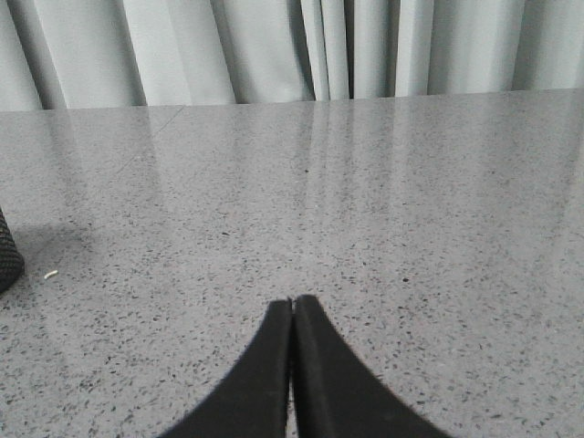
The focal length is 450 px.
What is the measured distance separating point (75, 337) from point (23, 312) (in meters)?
0.043

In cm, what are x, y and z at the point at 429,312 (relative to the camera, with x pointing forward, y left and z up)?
(23.0, -6.8, -5.3)

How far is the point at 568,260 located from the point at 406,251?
0.092 m

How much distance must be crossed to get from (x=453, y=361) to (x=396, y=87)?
51.8cm

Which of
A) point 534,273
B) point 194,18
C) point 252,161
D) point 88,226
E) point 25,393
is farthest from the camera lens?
point 194,18

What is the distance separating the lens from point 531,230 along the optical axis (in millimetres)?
296

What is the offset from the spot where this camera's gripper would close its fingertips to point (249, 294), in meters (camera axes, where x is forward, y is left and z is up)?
(0.133, 0.026, -0.016)

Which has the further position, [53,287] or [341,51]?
[341,51]

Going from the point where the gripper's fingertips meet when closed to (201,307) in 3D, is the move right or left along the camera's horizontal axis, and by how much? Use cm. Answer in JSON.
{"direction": "left", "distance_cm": 5.2}

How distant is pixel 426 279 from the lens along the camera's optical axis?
254mm

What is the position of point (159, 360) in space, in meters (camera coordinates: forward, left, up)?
(0.211, 0.064, -0.071)

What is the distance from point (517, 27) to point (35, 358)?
670mm

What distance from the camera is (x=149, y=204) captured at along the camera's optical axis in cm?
36.0

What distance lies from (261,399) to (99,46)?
66.8 centimetres

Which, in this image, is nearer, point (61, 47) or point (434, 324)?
point (434, 324)

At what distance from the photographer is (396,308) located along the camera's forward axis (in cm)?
23.4

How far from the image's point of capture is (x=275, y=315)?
0.333 feet

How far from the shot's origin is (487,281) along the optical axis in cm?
25.0

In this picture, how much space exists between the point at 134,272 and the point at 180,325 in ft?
0.209

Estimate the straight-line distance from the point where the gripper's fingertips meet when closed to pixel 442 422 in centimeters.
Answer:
9.5

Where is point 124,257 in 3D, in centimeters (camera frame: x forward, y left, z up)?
(29.2, 11.1, -3.1)

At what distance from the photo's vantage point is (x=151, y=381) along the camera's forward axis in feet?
0.656

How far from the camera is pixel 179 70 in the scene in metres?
0.627

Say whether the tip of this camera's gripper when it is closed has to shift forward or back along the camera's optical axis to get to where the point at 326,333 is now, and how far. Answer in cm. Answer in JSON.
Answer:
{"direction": "back", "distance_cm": 2.5}

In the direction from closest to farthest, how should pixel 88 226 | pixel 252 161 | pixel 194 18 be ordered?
pixel 88 226 < pixel 252 161 < pixel 194 18

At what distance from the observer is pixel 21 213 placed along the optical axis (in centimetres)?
35.8

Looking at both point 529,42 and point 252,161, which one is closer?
point 252,161
